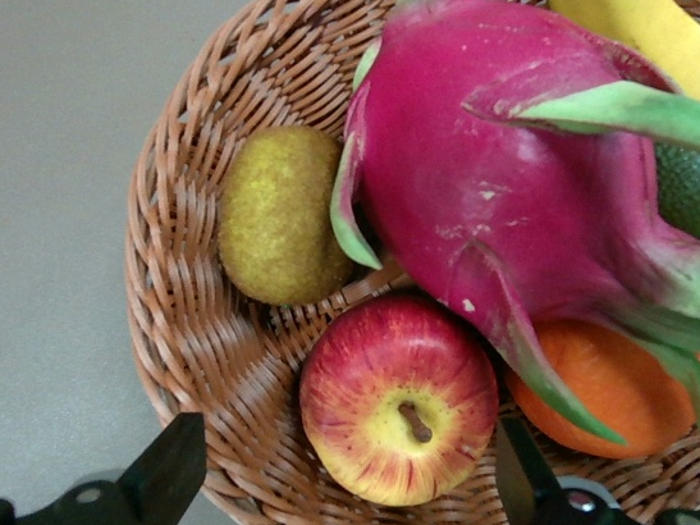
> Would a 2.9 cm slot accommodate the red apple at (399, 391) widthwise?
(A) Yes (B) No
(B)
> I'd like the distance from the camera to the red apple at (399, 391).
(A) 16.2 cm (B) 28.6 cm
(A)
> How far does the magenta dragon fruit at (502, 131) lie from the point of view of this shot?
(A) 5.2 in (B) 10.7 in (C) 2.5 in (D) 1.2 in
(A)
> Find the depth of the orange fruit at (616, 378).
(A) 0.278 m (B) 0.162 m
(B)
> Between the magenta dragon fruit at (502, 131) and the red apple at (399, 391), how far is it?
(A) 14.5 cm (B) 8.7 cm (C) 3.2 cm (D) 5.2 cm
(B)
